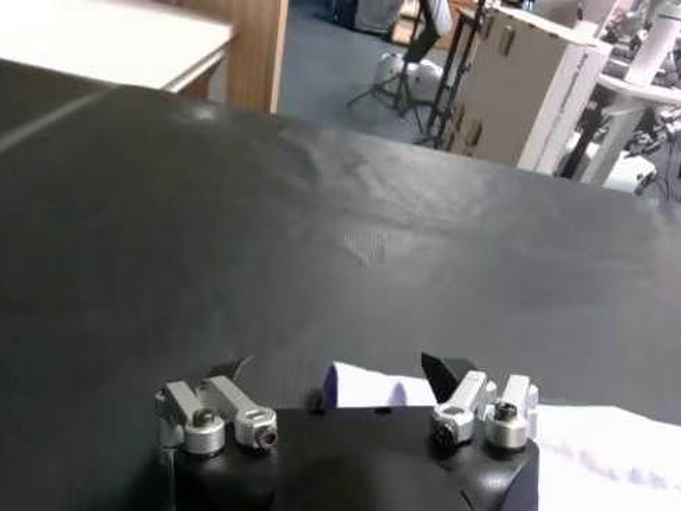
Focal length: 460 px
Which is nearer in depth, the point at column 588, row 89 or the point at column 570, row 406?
The point at column 570, row 406
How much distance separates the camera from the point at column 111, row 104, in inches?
21.8 inches
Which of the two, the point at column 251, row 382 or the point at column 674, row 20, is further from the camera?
The point at column 674, row 20
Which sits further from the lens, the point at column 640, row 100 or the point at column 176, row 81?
The point at column 640, row 100
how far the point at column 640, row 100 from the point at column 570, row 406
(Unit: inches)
54.2 inches
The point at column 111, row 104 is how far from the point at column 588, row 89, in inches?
45.7 inches
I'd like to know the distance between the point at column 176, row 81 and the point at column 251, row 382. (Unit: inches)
25.3 inches
